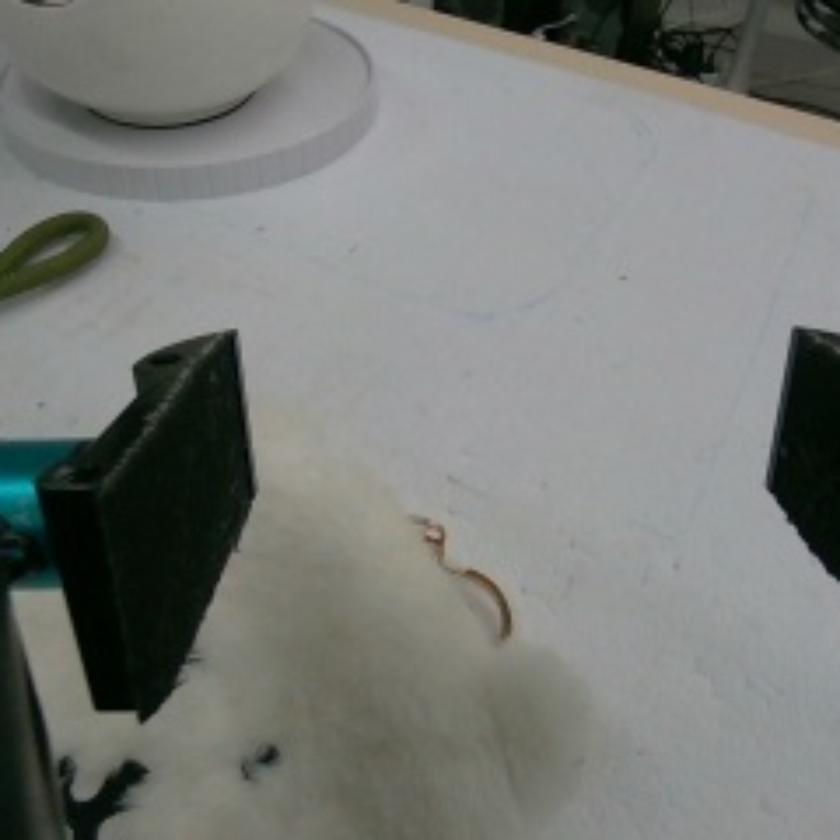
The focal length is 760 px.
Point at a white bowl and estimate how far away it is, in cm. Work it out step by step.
Position in the image: (159, 61)
Edges: (12, 63), (285, 63)
Apparent size = 285 − 12 = 273 px
Real size ≈ 10.1 cm
Depth = focal length × real size ÷ apparent size = 760 × 10.1 ÷ 273 = 28.1 cm
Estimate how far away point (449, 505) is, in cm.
20.4
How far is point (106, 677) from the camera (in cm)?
7.8
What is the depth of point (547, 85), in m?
0.38
